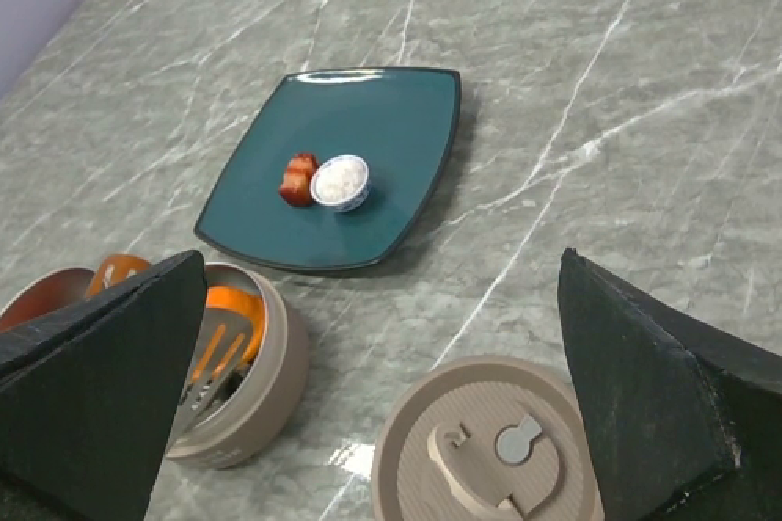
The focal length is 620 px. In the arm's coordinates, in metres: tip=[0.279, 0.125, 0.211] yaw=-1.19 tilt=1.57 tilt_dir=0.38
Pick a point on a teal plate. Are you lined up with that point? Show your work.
Teal plate: pixel (393, 116)
Spot straight below the gripper: (540, 473)
Gap right in the image ≈ -0.076 m
Gap up in the image ≈ 0.261 m
Image right, in the arm's axes = (cos(yaw), sin(yaw)) = (cos(-1.19), sin(-1.19)) = (0.372, -0.928)
Image up, in the arm's axes = (-sin(yaw), cos(yaw)) = (0.928, 0.372)
Move = gap right * image right + gap up * image up = -0.076 * (0.372, -0.928) + 0.261 * (0.928, 0.372) = (0.214, 0.168) m
Goal = tip + move = (0.279, 0.125) + (0.214, 0.168) = (0.493, 0.293) m
Length of the move = sqrt(0.214^2 + 0.168^2) = 0.272 m
Lined up (within 0.02 m)? 0.272 >= 0.02, so no
